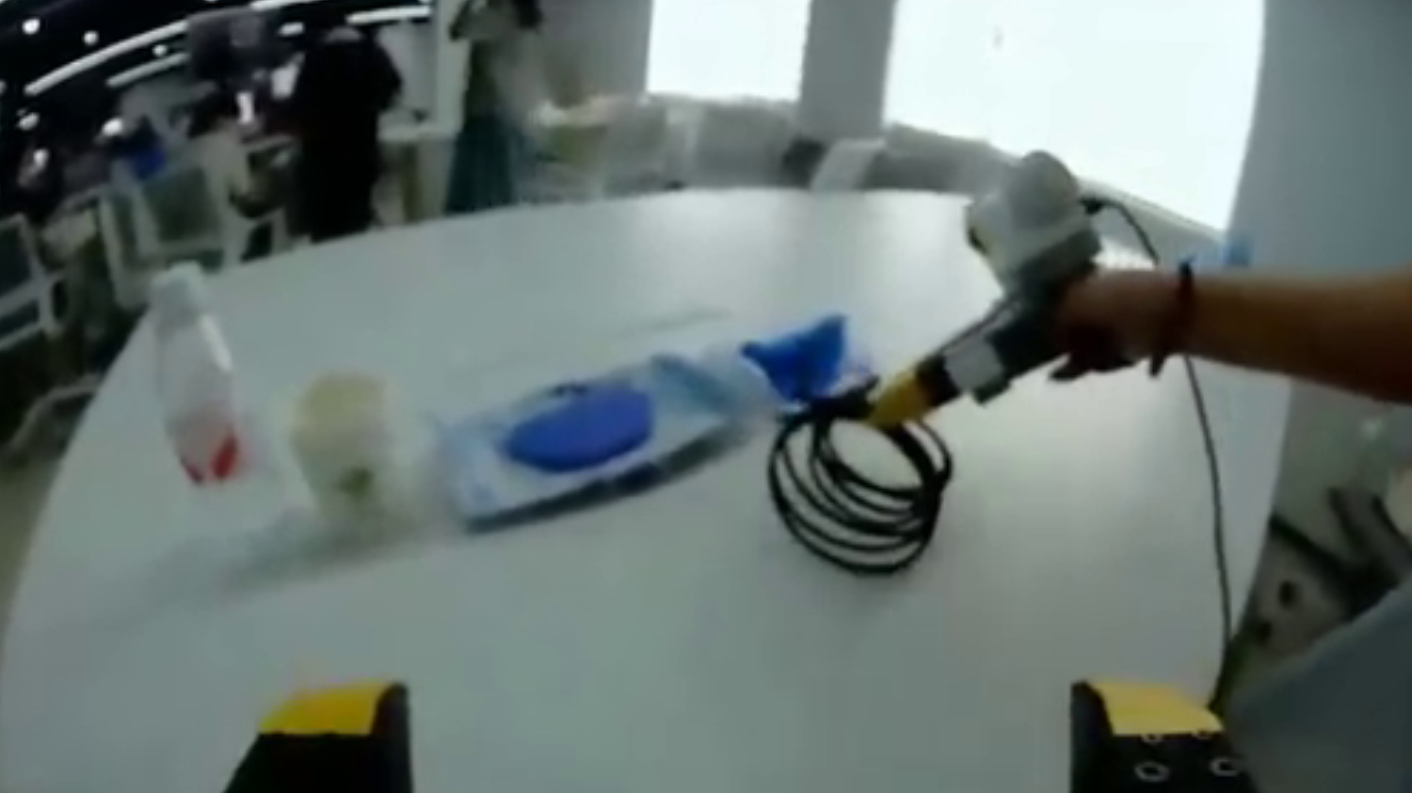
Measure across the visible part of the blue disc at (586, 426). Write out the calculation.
True size: about 10.7 cm
Endpoints: (504, 442), (654, 413)
Apparent size = sqrt((654 - 504)^2 + (442 - 413)^2) = 153 px
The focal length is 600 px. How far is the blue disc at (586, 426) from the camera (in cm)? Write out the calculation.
Depth = focal length * true size / apparent size = 600 * 10.7 / 153 = 42.0 cm
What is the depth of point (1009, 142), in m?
2.17
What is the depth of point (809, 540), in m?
0.35
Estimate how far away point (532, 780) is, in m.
0.21
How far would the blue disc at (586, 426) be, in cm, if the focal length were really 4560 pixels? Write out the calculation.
Depth = focal length * true size / apparent size = 4560 * 10.7 / 153 = 318.9 cm
